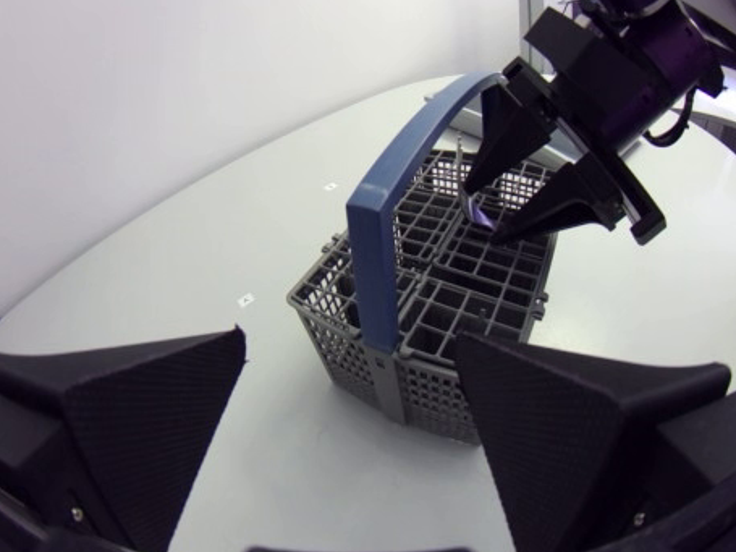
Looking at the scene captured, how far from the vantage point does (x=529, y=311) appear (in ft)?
0.65

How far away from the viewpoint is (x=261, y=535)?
0.23 m

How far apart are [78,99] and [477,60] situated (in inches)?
45.37

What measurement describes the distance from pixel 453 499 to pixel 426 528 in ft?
0.10

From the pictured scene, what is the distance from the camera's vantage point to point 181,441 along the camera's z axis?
0.07 m

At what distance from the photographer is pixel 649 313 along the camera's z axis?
302 mm

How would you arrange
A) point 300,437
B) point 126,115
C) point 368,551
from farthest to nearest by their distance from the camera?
point 126,115, point 300,437, point 368,551

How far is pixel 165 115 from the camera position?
1.833 feet

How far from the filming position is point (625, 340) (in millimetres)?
290

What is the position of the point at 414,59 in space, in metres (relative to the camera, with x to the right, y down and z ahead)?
(0.134, -0.595, 0.880)

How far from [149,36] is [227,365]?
663 mm

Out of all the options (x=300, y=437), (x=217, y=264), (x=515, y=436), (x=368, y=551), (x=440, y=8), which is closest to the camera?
(x=515, y=436)

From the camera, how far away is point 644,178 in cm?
45.3

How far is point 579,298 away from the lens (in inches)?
13.20

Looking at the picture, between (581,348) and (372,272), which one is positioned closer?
(372,272)

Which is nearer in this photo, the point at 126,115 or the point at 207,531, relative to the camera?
the point at 207,531

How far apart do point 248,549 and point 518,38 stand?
63.19 inches

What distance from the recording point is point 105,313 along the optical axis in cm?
42.7

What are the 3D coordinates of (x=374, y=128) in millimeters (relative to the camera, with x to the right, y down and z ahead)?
(14, -288, 679)

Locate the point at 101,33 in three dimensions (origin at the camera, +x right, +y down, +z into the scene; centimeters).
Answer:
(-44.9, -39.5, 38.9)

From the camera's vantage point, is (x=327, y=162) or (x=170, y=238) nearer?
(x=170, y=238)

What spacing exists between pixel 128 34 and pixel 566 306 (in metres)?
0.76

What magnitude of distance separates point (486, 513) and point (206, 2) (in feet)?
2.68
